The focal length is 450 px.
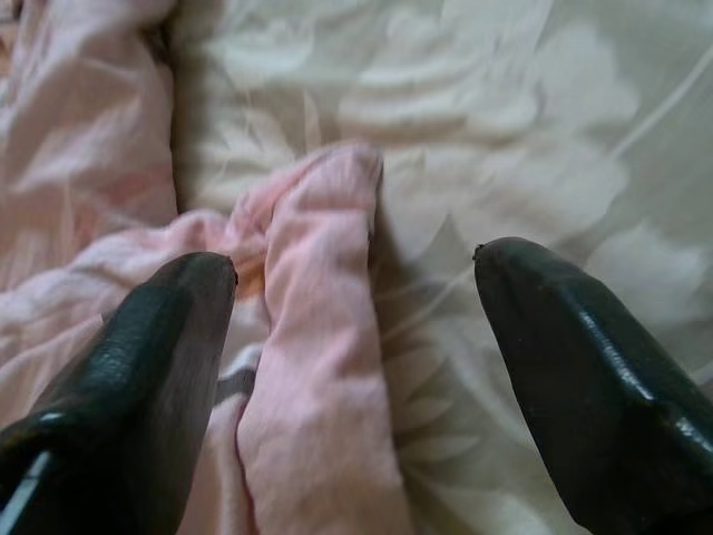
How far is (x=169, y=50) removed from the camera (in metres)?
0.252

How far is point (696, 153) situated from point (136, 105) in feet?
0.725

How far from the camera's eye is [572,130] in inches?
5.37

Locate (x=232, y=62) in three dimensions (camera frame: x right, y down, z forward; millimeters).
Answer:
(-62, -103, 228)

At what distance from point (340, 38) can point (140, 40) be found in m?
0.107

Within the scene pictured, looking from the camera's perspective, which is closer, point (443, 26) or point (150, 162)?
point (443, 26)

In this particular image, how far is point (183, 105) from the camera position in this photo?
0.777 ft

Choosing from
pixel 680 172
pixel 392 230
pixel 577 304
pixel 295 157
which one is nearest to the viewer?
pixel 577 304

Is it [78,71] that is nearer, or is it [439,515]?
[439,515]

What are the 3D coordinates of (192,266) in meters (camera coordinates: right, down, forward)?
(-0.030, 0.001, 0.084)

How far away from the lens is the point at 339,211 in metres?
0.150

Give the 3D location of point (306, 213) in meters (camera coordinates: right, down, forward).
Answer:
(-0.016, -0.017, 0.153)

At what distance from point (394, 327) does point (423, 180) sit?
0.053m

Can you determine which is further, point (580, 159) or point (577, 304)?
point (580, 159)

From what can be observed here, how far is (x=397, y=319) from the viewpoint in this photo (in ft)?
0.488

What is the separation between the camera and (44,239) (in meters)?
0.201

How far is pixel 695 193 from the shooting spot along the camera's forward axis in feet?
0.381

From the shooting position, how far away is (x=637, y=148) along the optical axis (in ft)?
0.414

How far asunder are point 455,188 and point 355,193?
0.112ft

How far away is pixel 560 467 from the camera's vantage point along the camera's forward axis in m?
0.073

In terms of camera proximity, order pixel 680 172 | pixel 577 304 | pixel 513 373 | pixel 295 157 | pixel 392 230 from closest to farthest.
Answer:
pixel 577 304 → pixel 513 373 → pixel 680 172 → pixel 392 230 → pixel 295 157

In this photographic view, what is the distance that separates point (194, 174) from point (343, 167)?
0.309 ft

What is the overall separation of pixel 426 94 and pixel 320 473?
0.438 ft
